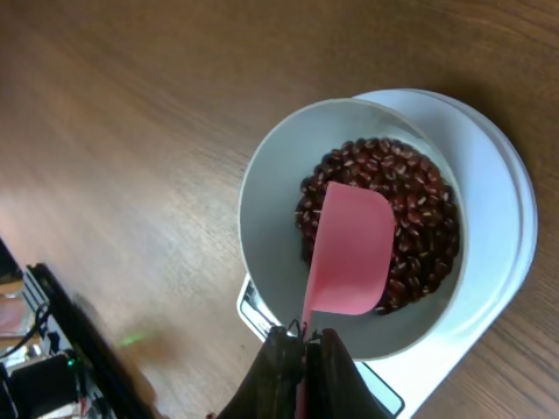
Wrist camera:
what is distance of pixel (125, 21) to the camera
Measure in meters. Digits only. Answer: 0.42
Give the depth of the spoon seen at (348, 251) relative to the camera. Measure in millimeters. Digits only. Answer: 111
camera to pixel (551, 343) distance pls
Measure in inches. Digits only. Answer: 7
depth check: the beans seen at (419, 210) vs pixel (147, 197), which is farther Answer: pixel (147, 197)
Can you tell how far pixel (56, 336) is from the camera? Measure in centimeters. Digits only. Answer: 53
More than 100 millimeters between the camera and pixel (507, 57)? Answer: Yes.
